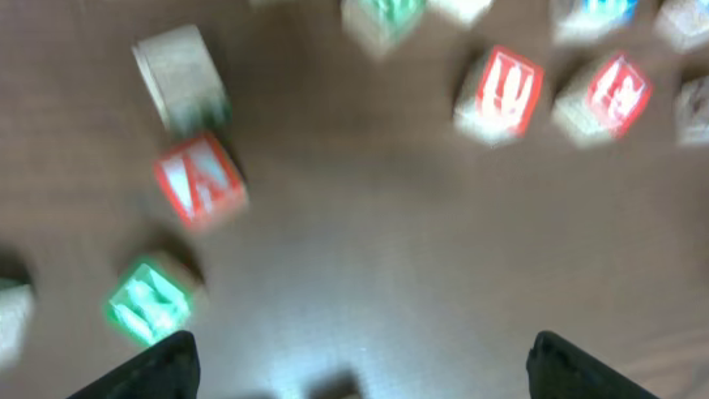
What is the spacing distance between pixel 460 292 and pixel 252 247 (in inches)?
4.54

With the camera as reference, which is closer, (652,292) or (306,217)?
(306,217)

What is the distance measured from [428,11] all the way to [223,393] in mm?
232

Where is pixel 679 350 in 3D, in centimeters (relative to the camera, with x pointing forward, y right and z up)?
(25.4, 20.0, -9.3)

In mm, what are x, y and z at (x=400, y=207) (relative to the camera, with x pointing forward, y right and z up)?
(231, 25, -5)

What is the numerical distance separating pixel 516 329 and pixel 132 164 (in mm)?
223

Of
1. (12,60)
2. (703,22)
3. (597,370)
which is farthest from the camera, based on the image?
(703,22)

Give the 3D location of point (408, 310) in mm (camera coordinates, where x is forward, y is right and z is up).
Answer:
(229, 29, -61)

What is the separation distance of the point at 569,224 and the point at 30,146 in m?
0.288

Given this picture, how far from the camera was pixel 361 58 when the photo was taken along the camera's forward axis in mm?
231

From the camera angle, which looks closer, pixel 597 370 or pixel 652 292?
pixel 597 370

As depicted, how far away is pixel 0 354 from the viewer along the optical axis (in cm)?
19.1

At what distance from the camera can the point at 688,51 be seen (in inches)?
10.42

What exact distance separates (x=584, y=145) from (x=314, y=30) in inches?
6.69

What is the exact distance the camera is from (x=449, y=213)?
0.771 ft

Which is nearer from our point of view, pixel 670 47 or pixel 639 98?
pixel 639 98

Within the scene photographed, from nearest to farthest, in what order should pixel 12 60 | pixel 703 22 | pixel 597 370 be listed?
pixel 597 370 < pixel 12 60 < pixel 703 22

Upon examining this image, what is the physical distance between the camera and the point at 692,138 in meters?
0.262

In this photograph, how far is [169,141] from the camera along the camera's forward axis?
0.702ft

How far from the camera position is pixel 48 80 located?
0.679 feet

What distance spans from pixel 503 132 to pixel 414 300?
0.339ft

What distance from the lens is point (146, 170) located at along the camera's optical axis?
8.34 inches

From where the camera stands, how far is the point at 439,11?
9.42 inches
